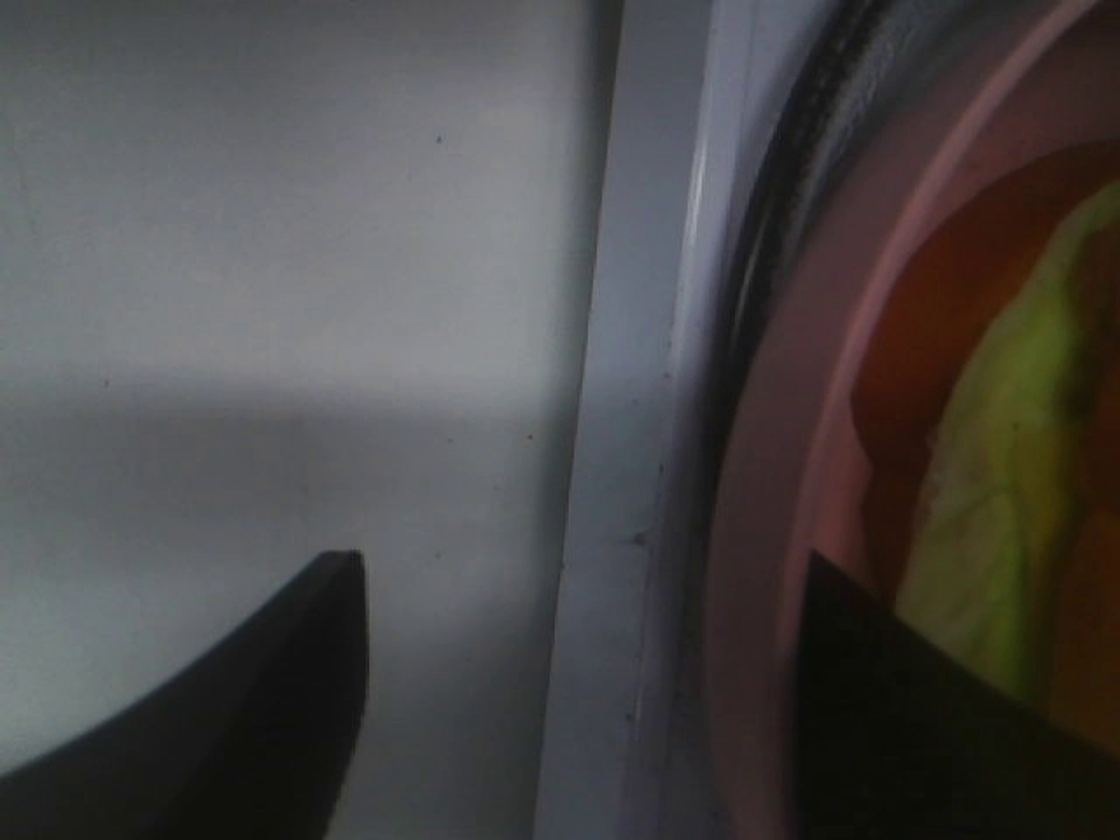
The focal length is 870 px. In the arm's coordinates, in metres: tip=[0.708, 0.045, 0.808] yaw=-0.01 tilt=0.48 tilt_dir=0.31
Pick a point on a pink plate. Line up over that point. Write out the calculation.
Pink plate: pixel (783, 527)
Spot straight below the gripper: (415, 479)
Error right in the image ≈ 0.024 m
Error up in the image ≈ 0.014 m (measured parallel to the ground, though from here the point appears below the landing spot)
Image right, in the arm's axes = (cos(yaw), sin(yaw)) = (cos(-0.01), sin(-0.01)) = (1.000, -0.010)
Image up, in the arm's axes = (-sin(yaw), cos(yaw)) = (0.010, 1.000)
Move = error right * image right + error up * image up = 0.024 * (1.000, -0.010) + 0.014 * (0.010, 1.000) = (0.024, 0.014) m
Goal = tip + move = (0.708, 0.045) + (0.024, 0.014) = (0.732, 0.059) m
Distance to move = sqrt(0.024^2 + 0.014^2) = 0.028 m
Lined up to begin with (within 0.02 m)? 0.028 >= 0.02, so no
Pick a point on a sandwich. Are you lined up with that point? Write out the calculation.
Sandwich: pixel (1001, 527)
Spot straight below the gripper: (415, 479)
Error right in the image ≈ 0.069 m
Error up in the image ≈ 0.006 m (measured parallel to the ground, though from here the point appears below the landing spot)
Image right, in the arm's axes = (cos(yaw), sin(yaw)) = (cos(-0.01), sin(-0.01)) = (1.000, -0.010)
Image up, in the arm's axes = (-sin(yaw), cos(yaw)) = (0.010, 1.000)
Move = error right * image right + error up * image up = 0.069 * (1.000, -0.010) + 0.006 * (0.010, 1.000) = (0.069, 0.005) m
Goal = tip + move = (0.708, 0.045) + (0.069, 0.005) = (0.777, 0.050) m
Distance to move = sqrt(0.069^2 + 0.005^2) = 0.069 m
Lined up (within 0.02 m)? 0.069 >= 0.02, so no
